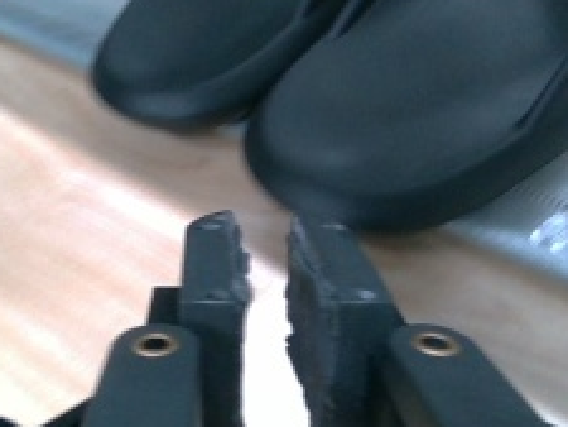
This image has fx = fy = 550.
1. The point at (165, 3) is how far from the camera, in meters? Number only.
0.24
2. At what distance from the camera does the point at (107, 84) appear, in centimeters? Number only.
22
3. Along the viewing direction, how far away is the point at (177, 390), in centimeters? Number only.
6
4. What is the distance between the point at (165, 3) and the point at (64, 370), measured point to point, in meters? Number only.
0.16
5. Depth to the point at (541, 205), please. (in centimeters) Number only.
20
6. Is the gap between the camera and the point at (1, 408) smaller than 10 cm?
No.
